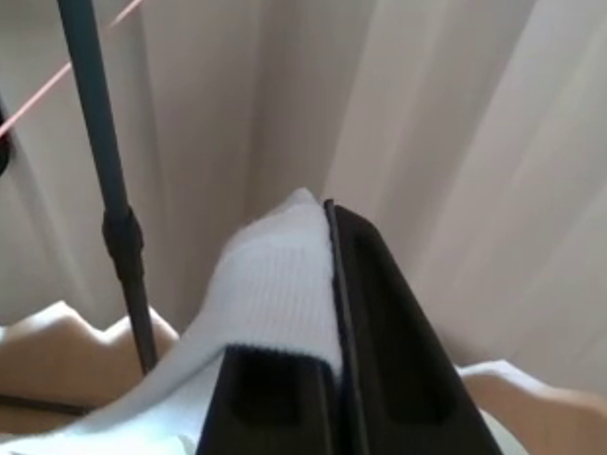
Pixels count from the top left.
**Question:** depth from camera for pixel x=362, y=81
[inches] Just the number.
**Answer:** 29.5

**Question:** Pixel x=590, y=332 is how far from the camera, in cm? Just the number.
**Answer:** 118.8

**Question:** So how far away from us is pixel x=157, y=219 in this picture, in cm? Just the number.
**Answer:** 101.0

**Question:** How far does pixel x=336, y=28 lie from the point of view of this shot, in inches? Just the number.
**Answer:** 27.8

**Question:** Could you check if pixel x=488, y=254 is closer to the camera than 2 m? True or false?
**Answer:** True.

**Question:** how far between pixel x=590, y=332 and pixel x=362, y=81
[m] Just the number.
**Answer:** 0.731

